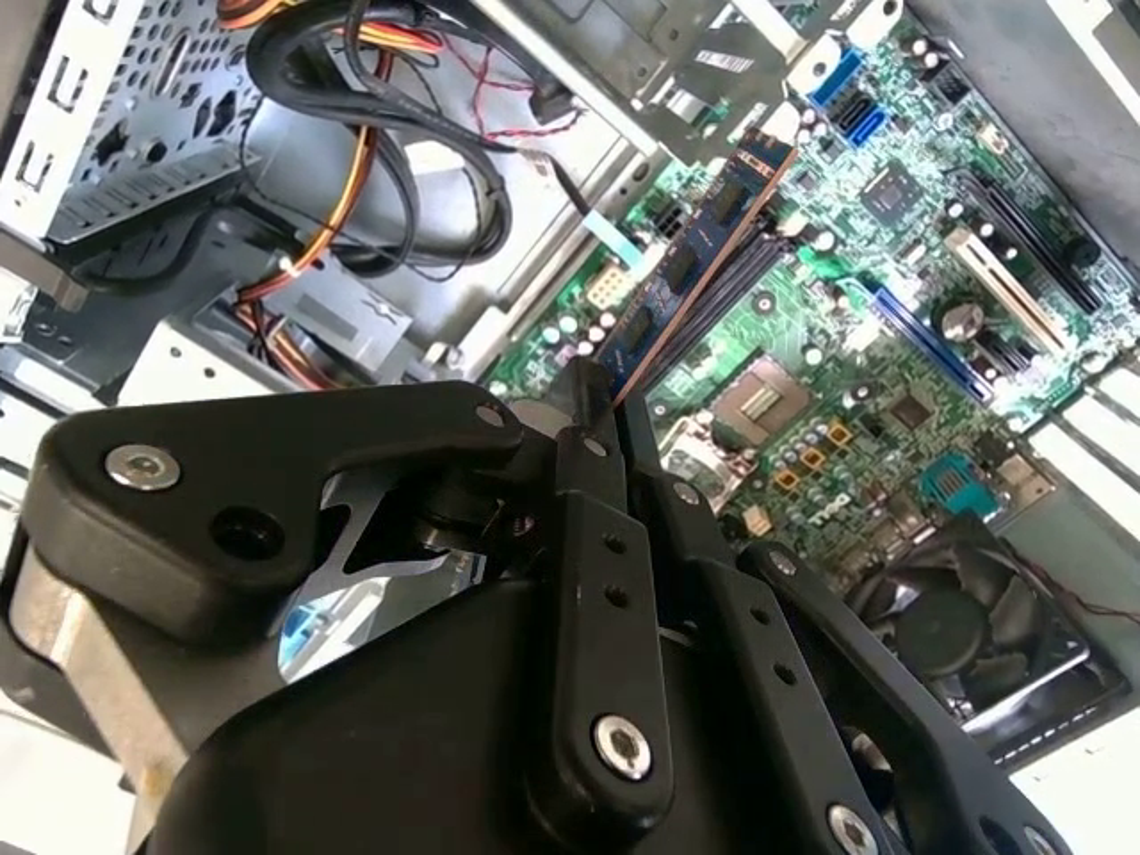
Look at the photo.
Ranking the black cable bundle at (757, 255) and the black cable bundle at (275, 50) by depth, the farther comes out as the black cable bundle at (757, 255).
